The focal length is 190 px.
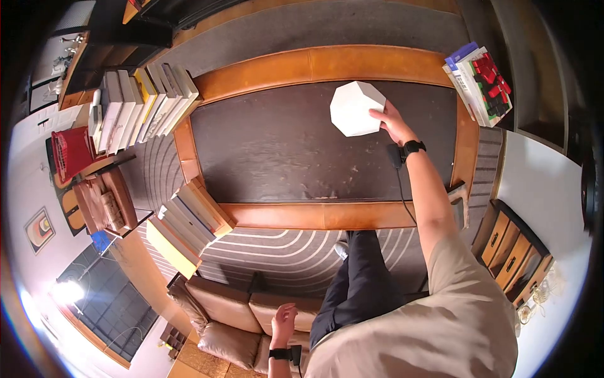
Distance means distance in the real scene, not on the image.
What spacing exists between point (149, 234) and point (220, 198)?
1.280 feet

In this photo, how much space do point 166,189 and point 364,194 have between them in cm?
171.9

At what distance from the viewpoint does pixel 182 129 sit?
73.3cm

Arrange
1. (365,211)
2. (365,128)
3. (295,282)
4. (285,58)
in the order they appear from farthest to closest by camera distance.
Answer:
(295,282) → (365,211) → (285,58) → (365,128)

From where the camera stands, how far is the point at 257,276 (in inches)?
66.46

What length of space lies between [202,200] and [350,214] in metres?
0.670

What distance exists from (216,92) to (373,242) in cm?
89.4

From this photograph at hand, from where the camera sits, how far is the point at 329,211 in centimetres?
78.8

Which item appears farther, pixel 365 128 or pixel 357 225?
pixel 357 225

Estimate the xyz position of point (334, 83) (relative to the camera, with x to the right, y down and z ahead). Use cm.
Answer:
(10.8, -36.0, 58.9)

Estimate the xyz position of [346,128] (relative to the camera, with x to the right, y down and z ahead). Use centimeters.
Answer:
(12.7, -17.5, 53.5)

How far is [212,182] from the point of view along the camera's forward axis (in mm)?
841

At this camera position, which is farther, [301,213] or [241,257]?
[241,257]

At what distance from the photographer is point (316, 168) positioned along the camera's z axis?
0.730 meters

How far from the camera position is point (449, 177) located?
63.5 cm

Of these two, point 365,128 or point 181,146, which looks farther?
point 181,146

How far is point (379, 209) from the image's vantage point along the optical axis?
29.91 inches

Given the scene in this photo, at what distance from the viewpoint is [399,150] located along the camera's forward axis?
463mm

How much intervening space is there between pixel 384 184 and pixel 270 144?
469 mm

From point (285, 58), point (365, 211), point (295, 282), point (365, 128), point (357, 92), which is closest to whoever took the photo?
point (357, 92)

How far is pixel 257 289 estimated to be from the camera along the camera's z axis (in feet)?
5.536

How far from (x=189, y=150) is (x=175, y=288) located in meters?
1.356

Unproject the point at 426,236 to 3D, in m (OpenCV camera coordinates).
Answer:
(0.247, 0.096, 0.321)
